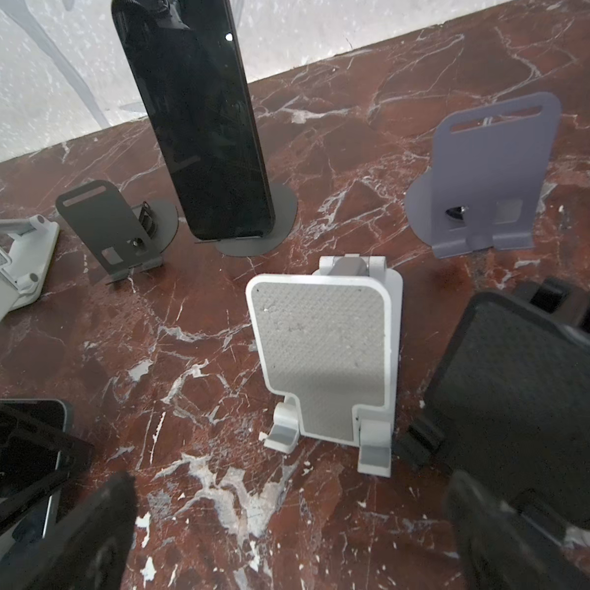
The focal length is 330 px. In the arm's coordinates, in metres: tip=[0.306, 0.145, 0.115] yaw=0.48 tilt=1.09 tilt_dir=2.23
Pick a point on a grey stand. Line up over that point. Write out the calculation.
Grey stand: at (471, 203)
Spot straight below the gripper: (346, 509)
Offset right in the image ≈ 0.099 m
Offset up in the image ≈ 0.146 m
Image right, in the arm's axes = (cos(yaw), sin(yaw)) = (cos(0.48), sin(0.48)) = (0.887, 0.462)
Image up, in the arm's axes = (-sin(yaw), cos(yaw)) = (-0.462, 0.887)
Move = offset right × image right + offset up × image up = 0.099 × (0.887, 0.462) + 0.146 × (-0.462, 0.887) = (0.020, 0.175) m
New position = tip + move = (0.306, 0.145) + (0.020, 0.175) = (0.326, 0.320) m
Length of the move = √(0.020² + 0.175²) = 0.176 m
Lined up before the move (within 0.02 m)? 0.176 ≥ 0.02, so no
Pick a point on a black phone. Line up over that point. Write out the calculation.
Black phone: at (176, 35)
Spot straight below the gripper: (346, 509)
Offset right in the image ≈ -0.049 m
Offset up in the image ≈ 0.211 m
Image right, in the arm's axes = (cos(yaw), sin(yaw)) = (cos(0.48), sin(0.48)) = (0.887, 0.462)
Image up, in the arm's axes = (-sin(yaw), cos(yaw)) = (-0.462, 0.887)
Move = offset right × image right + offset up × image up = -0.049 × (0.887, 0.462) + 0.211 × (-0.462, 0.887) = (-0.141, 0.165) m
New position = tip + move = (0.306, 0.145) + (-0.141, 0.165) = (0.165, 0.310) m
Length of the move = √((-0.141)² + 0.165²) = 0.217 m
Lined up before the move (within 0.02 m)? 0.217 ≥ 0.02, so no
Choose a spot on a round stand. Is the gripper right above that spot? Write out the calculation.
Round stand: at (287, 205)
Spot straight below the gripper: (346, 509)
Offset right in the image ≈ -0.030 m
Offset up in the image ≈ 0.224 m
Image right, in the arm's axes = (cos(yaw), sin(yaw)) = (cos(0.48), sin(0.48)) = (0.887, 0.462)
Image up, in the arm's axes = (-sin(yaw), cos(yaw)) = (-0.462, 0.887)
Move = offset right × image right + offset up × image up = -0.030 × (0.887, 0.462) + 0.224 × (-0.462, 0.887) = (-0.130, 0.185) m
New position = tip + move = (0.306, 0.145) + (-0.130, 0.185) = (0.176, 0.330) m
Length of the move = √((-0.130)² + 0.185²) = 0.226 m
Lined up (within 0.02 m)? 0.226 ≥ 0.02, so no
